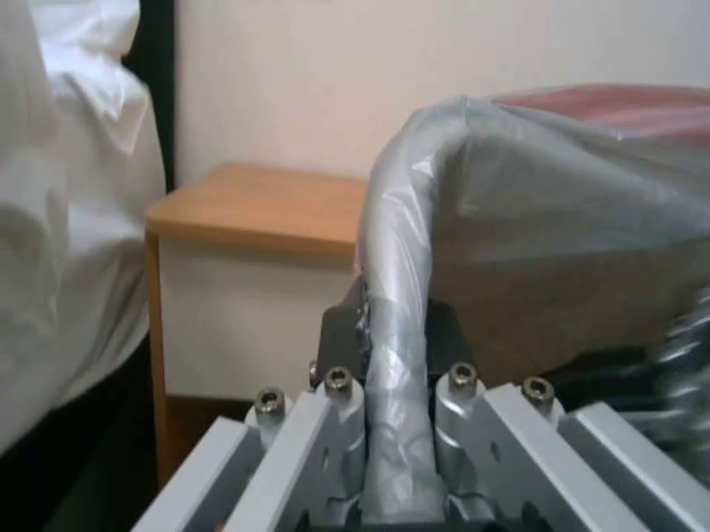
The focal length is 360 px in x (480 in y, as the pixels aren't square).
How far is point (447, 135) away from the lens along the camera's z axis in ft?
0.376

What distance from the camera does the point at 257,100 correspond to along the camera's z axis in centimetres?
63.9

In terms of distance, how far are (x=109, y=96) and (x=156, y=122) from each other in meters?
0.217

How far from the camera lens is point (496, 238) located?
0.140 meters

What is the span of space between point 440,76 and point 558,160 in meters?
0.584

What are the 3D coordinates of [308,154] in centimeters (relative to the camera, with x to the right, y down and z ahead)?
(-8.5, -16.5, 67.2)

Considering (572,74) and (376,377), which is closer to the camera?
(376,377)

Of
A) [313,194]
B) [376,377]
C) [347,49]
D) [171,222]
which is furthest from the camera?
[347,49]

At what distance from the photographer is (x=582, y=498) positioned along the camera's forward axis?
0.207 ft

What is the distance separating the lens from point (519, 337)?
0.176 metres

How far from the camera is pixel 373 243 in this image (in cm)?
11.6

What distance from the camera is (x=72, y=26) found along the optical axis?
41.7cm

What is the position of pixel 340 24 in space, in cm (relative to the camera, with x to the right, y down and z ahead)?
(-2.2, -31.5, 60.8)

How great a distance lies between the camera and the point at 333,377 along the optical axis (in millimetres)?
102

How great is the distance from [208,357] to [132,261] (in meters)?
0.156

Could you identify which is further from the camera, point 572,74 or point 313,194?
point 572,74

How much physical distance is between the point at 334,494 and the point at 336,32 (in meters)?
0.627

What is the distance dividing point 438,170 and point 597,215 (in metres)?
0.063

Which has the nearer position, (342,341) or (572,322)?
(342,341)

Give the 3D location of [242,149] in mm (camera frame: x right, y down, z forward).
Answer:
(-203, -169, 661)

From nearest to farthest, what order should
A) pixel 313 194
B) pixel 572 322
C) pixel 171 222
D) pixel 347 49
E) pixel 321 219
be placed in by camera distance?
1. pixel 572 322
2. pixel 171 222
3. pixel 321 219
4. pixel 313 194
5. pixel 347 49

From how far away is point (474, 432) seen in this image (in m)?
0.090

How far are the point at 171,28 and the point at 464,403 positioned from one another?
2.220ft
